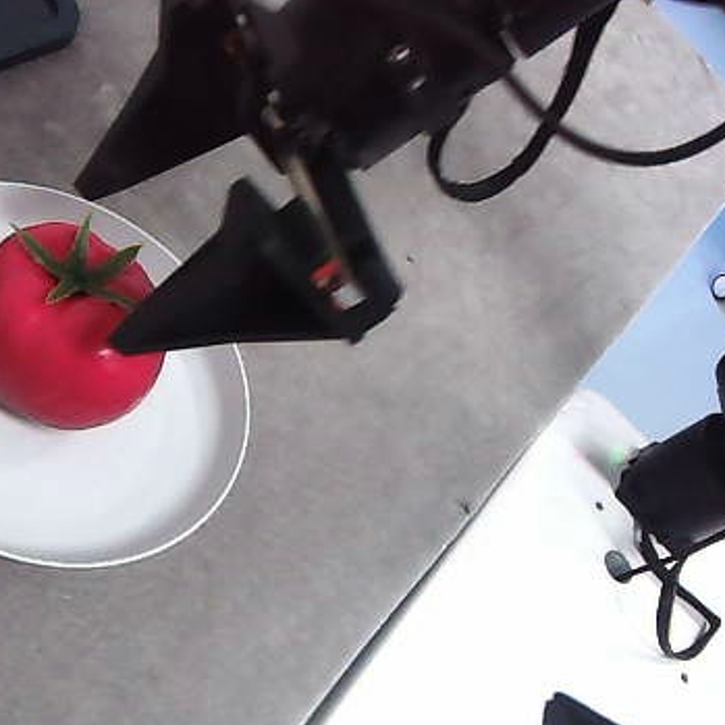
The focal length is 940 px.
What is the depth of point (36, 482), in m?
0.40
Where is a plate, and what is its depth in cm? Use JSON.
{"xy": [38, 495], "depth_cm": 39.6}
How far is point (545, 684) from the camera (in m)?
0.48
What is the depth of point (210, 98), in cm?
32.7
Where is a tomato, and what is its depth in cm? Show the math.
Position in the image: (52, 293)
Opposite edges: (47, 222), (78, 426)
Size in the image = sqrt((78 - 47)^2 + (426 - 222)^2) = 206 px
True size: about 8.2 cm
Depth = focal length * true size / size in the image = 940 * 8.2 / 206 = 37.4 cm
